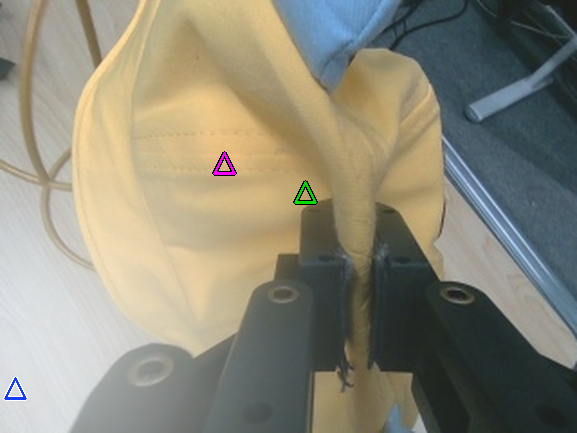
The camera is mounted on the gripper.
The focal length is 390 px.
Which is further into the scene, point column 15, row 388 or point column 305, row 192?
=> Looking at point column 15, row 388 and point column 305, row 192, the one further back is point column 15, row 388.
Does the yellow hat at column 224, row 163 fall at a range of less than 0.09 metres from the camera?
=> No.
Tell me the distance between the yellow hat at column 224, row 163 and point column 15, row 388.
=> A string stretched from the yellow hat at column 224, row 163 to point column 15, row 388 would measure 0.306 metres.
